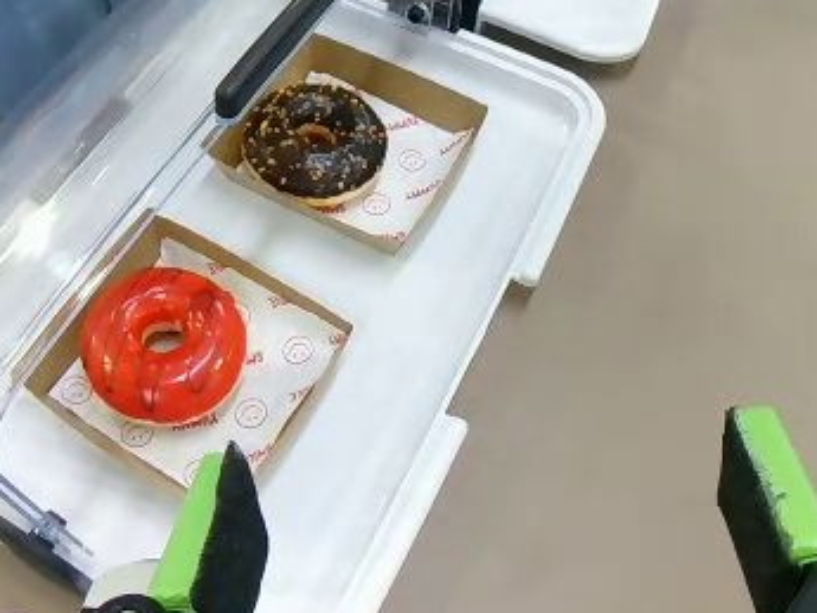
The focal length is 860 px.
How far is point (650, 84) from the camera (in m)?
0.651
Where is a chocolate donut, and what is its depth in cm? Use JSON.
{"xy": [313, 138], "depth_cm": 54.3}
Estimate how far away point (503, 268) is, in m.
0.527
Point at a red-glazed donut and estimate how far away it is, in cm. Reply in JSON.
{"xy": [171, 386], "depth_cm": 42.4}
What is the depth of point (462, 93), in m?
0.607
